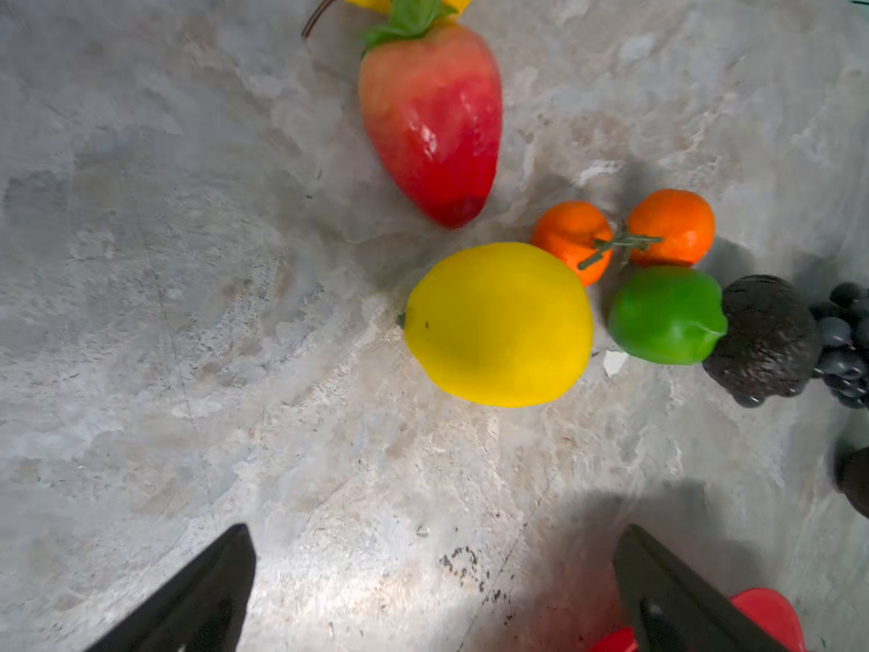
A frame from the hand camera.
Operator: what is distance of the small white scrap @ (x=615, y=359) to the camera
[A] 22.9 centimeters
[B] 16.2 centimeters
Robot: [A] 22.9 centimeters
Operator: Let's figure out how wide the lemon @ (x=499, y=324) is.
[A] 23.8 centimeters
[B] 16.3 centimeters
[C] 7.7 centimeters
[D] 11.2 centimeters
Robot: [C] 7.7 centimeters
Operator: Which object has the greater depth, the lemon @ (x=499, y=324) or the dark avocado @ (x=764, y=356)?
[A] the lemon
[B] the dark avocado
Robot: [B] the dark avocado
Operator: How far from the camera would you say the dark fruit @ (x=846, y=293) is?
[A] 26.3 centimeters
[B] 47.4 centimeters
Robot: [A] 26.3 centimeters
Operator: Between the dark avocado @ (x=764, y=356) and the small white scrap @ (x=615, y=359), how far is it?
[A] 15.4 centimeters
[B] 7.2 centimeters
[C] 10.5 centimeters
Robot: [B] 7.2 centimeters
